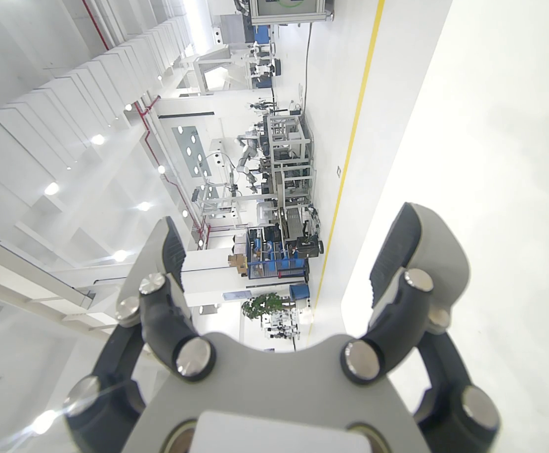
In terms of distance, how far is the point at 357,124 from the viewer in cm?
204.8

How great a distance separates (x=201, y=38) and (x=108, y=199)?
4.564 metres

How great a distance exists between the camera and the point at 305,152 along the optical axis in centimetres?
415.1

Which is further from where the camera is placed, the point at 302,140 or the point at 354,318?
the point at 302,140

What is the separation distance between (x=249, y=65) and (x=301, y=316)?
6845 millimetres

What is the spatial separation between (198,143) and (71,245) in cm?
363.3

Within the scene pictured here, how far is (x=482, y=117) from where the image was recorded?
0.674 ft

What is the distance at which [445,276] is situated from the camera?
7.6 centimetres

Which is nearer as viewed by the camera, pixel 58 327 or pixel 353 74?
pixel 353 74

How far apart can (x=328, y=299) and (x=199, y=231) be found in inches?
168.21

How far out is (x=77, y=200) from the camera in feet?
11.064

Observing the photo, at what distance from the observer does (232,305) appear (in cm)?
693.0

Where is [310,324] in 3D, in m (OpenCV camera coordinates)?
(0.959, 2.547, 6.156)

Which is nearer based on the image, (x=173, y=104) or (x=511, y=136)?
(x=511, y=136)

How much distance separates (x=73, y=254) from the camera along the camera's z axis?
380.4 centimetres

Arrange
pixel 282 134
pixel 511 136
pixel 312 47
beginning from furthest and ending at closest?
pixel 282 134 → pixel 312 47 → pixel 511 136

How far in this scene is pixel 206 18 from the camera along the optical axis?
4.863m

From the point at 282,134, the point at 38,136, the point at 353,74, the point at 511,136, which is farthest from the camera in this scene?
the point at 282,134

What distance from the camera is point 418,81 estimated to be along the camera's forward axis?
46.21 inches

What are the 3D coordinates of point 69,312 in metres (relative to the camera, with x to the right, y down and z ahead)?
(-3.514, 1.446, 4.090)

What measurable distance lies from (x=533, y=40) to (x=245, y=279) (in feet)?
20.346

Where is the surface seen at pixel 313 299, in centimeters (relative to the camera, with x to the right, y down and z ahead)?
(92.8, 169.5, 544.3)

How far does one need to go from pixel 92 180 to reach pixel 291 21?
3744 millimetres
